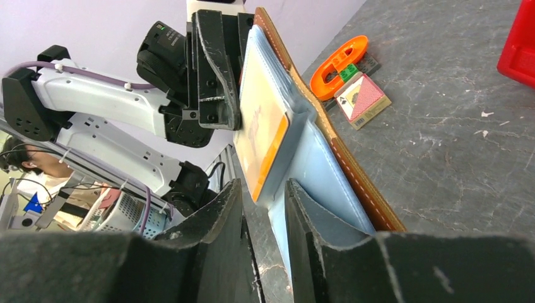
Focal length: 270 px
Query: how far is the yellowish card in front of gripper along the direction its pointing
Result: ~2.4 cm
